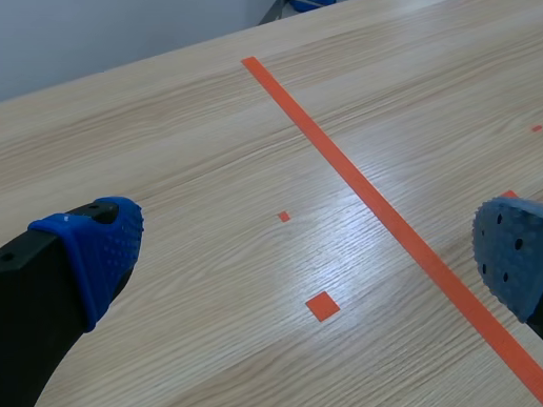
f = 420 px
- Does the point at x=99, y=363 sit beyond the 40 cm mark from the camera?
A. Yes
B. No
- B. No
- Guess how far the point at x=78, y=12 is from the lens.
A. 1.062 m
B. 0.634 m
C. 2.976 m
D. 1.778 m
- A. 1.062 m
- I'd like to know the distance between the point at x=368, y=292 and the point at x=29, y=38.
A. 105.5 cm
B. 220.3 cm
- A. 105.5 cm
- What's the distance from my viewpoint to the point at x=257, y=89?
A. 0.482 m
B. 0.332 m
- A. 0.482 m
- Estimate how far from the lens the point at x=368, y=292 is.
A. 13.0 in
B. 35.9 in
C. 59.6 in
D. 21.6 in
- A. 13.0 in
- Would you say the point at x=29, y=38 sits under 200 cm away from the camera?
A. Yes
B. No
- A. Yes
